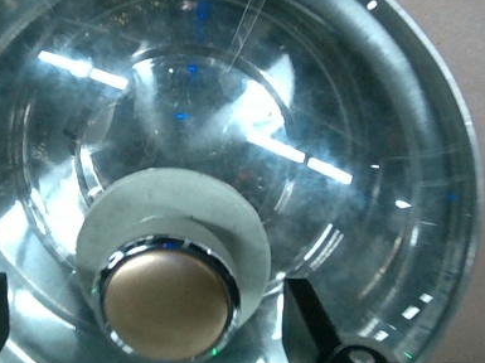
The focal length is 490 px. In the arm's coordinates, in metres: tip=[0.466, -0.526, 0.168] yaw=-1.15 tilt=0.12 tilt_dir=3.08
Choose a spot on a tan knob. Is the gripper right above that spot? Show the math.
Tan knob: at (164, 296)
Going straight down, the gripper lands at: (145, 304)
Gap right in the picture ≈ 0.008 m
Gap up in the picture ≈ 0.016 m
Picture right, in the arm's axes = (cos(yaw), sin(yaw)) = (cos(-1.15), sin(-1.15)) = (0.408, -0.913)
Picture up, in the arm's axes = (-sin(yaw), cos(yaw)) = (0.913, 0.408)
Move = gap right × picture right + gap up × picture up = 0.008 × (0.408, -0.913) + 0.016 × (0.913, 0.408) = (0.018, -0.001) m
Target = tip + move = (0.466, -0.526) + (0.018, -0.001) = (0.484, -0.527) m
Distance to move = √(0.018² + (-0.001)²) = 0.018 m
Lined up (within 0.02 m)? 0.018 < 0.02, so yes
